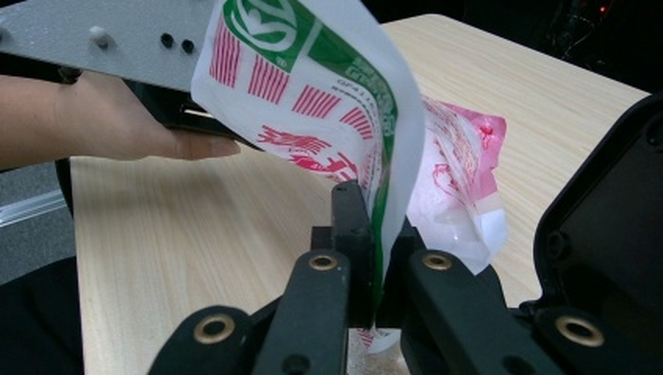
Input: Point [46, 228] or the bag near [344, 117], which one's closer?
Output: The bag near [344, 117].
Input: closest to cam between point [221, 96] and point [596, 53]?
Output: Looks like point [221, 96].
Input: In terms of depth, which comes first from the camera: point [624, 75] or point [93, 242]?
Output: point [93, 242]
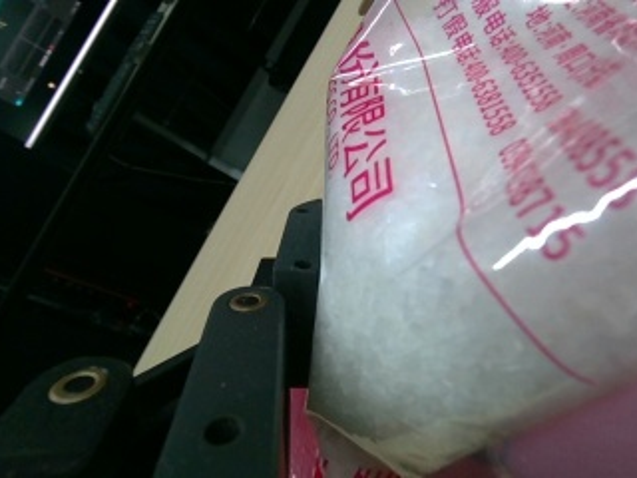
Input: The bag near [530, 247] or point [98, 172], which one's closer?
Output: The bag near [530, 247].
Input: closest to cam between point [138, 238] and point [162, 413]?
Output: Looks like point [162, 413].
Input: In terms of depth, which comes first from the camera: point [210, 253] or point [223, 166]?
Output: point [210, 253]
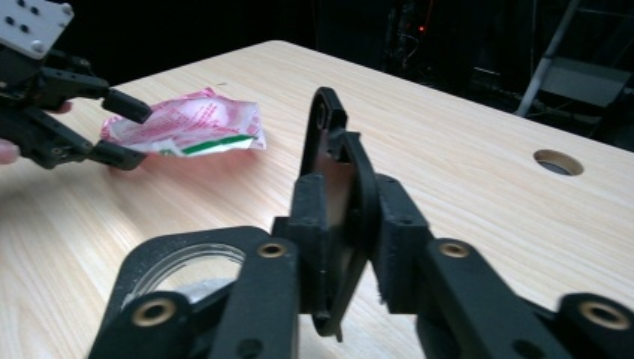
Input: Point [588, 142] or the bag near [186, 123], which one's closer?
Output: The bag near [186, 123].
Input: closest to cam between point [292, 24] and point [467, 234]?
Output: Looks like point [467, 234].
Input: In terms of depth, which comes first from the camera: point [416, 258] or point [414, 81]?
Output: point [416, 258]
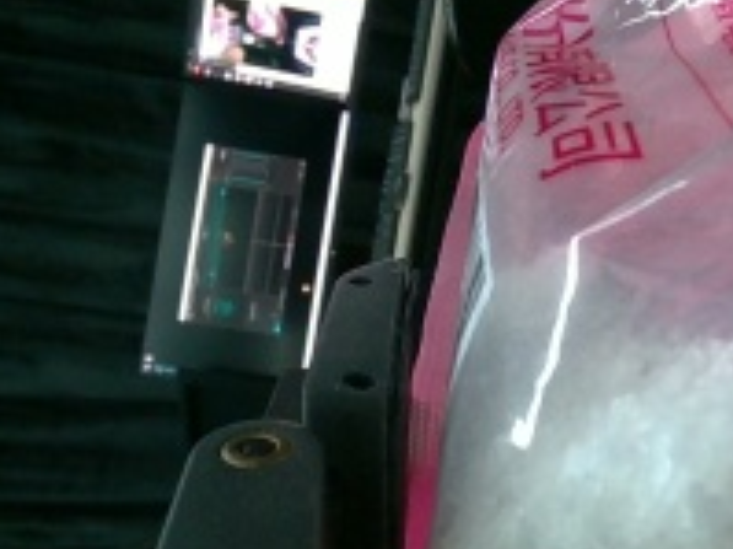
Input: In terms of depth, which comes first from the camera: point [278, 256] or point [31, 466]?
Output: point [278, 256]
